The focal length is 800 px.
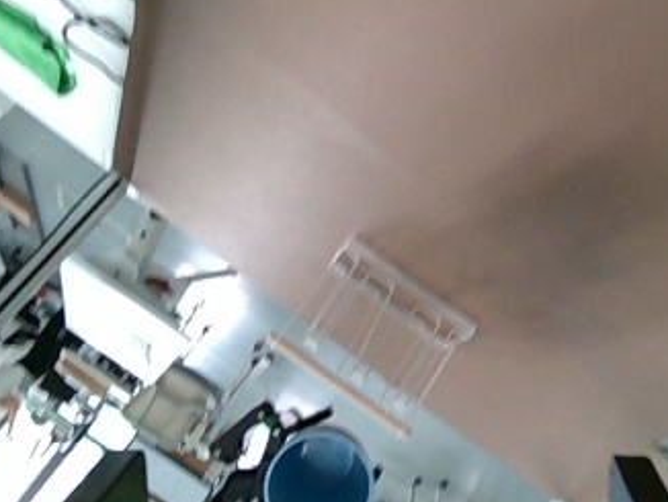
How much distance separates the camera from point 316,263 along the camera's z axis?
1.306 metres

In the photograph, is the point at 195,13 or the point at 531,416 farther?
the point at 531,416

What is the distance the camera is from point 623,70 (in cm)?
56.0

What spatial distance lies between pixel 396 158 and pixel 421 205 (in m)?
0.086

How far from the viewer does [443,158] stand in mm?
808

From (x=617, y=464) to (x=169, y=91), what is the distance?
1028mm

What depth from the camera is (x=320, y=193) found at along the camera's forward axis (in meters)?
1.074

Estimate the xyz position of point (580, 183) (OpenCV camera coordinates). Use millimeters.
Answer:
(225, -61, 700)

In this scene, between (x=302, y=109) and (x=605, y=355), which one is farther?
(x=605, y=355)

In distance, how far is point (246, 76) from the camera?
914mm

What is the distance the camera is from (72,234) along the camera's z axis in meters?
1.450

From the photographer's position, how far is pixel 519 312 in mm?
1020

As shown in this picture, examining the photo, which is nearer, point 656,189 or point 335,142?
point 656,189

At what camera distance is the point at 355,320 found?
1.381 m

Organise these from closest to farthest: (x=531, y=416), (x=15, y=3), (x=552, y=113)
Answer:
(x=552, y=113) < (x=15, y=3) < (x=531, y=416)

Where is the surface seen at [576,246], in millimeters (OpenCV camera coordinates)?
(251, -4, 801)

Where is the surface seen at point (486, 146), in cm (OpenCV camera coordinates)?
(14.6, -10.0, 74.3)

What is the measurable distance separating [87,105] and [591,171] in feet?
2.999

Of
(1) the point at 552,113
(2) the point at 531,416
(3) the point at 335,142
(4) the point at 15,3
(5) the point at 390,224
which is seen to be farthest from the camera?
(2) the point at 531,416

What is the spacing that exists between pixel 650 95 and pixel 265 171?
2.130 feet

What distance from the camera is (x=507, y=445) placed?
5.007 feet

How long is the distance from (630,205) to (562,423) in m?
0.660

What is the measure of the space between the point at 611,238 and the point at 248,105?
470mm
